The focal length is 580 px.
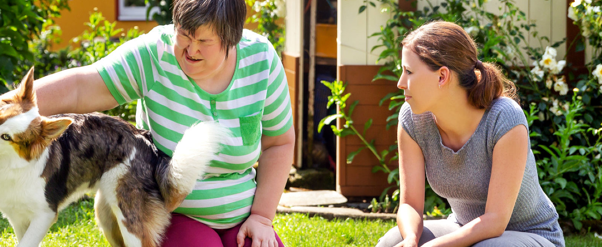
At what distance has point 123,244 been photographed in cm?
208

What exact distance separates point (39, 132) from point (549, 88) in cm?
346

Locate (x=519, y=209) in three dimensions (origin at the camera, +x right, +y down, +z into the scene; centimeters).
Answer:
(83, 33, 224)

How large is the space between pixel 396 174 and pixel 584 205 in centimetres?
128

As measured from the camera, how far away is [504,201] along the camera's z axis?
2081 mm

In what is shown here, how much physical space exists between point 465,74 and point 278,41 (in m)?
4.23

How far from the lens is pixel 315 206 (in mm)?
4367

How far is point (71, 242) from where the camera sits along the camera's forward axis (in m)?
3.12

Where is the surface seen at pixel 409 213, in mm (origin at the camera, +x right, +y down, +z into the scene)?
(426, 352, 2287)

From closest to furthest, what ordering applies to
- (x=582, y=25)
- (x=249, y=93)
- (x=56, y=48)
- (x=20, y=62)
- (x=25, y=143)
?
(x=25, y=143), (x=249, y=93), (x=582, y=25), (x=20, y=62), (x=56, y=48)

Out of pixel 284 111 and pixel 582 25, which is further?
pixel 582 25

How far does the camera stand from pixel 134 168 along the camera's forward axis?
187 cm

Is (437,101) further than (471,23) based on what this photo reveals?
No

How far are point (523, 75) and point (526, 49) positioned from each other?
0.21m

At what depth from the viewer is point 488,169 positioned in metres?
2.22

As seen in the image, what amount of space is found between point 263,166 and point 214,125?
447 mm

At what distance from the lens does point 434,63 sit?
210cm

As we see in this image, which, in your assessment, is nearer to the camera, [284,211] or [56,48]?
[284,211]

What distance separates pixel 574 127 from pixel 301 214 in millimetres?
1866

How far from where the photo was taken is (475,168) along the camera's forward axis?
2223 millimetres

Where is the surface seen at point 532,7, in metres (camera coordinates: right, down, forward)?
(1.73, -0.87, 4.37)

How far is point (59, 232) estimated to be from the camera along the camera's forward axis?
10.8ft

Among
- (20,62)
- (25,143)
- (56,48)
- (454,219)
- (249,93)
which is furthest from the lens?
(56,48)
